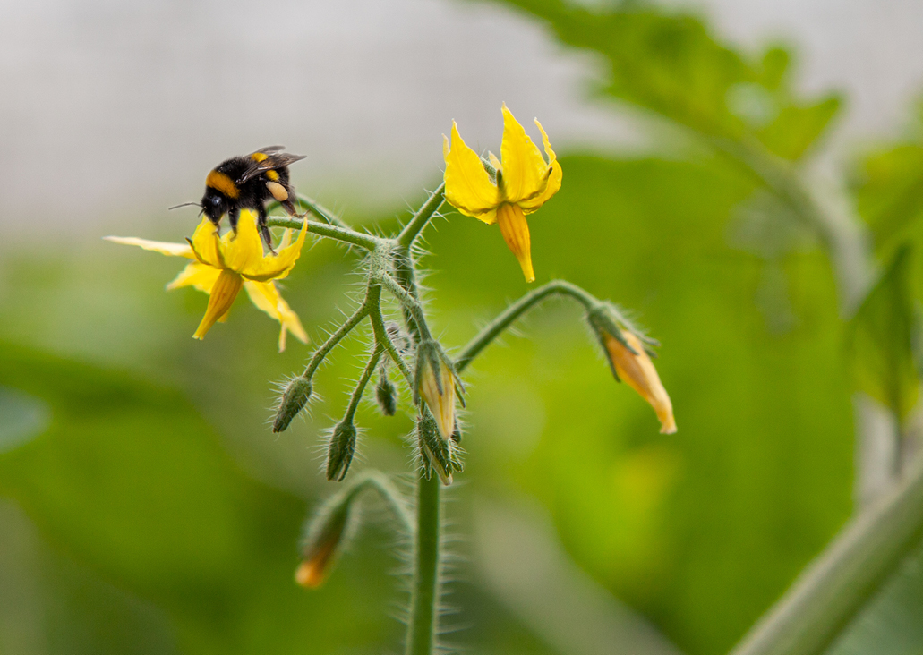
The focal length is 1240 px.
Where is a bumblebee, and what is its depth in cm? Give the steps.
Location: (250, 187)
Opposite edges: (203, 211), (303, 157)
Apparent size = √((303 - 203)² + (211 - 157)²) = 114 px
Physical size ≈ 1.5 cm
Depth = focal length · physical size / apparent size = 1240 · 1.5 / 114 = 16.3 cm
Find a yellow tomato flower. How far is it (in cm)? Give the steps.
Location: (233, 270)
Opposite edges: (106, 237), (306, 335)
Apparent size = √((306 - 106)² + (335 - 237)²) = 223 px
Physical size ≈ 2.8 cm
Depth = focal length · physical size / apparent size = 1240 · 2.8 / 223 = 15.6 cm
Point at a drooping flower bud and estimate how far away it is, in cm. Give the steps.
Location: (633, 364)
Opposite edges: (596, 310), (676, 429)
Apparent size = √((676 - 596)² + (429 - 310)²) = 143 px
Physical size ≈ 2.0 cm
Depth = focal length · physical size / apparent size = 1240 · 2.0 / 143 = 17.3 cm
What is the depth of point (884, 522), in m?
0.195
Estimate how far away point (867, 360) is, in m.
0.207
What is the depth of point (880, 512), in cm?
19.8
